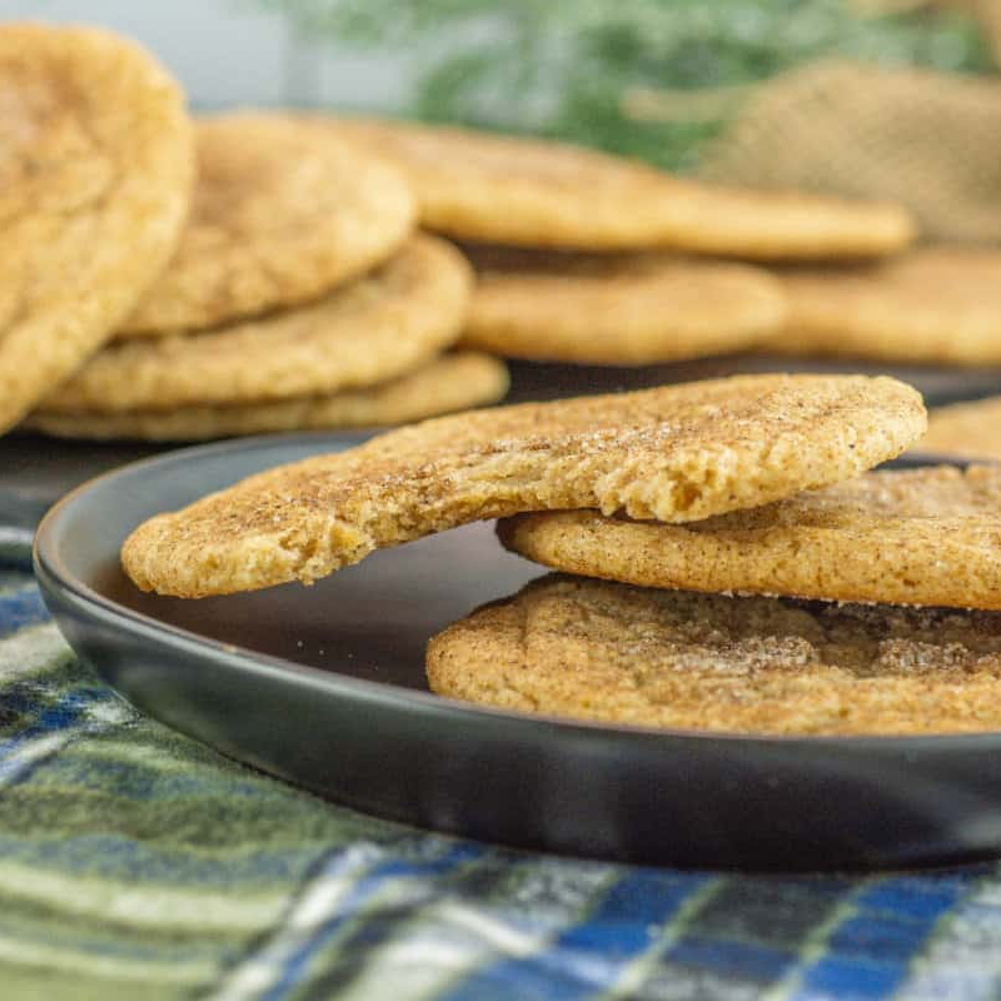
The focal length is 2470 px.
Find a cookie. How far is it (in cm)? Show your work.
Pixel: (532, 472)
Edges: (123, 549), (916, 406)
Size in the image = sqrt((916 - 123)^2 + (549 - 406)^2) = 806 px
Real size ≈ 8.7 cm
Distance = focal length * real size / size in the image = 2470 * 8.7 / 806 = 26.7 cm
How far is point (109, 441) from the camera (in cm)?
38.4
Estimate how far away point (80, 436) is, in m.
0.382
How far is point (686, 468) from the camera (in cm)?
25.4
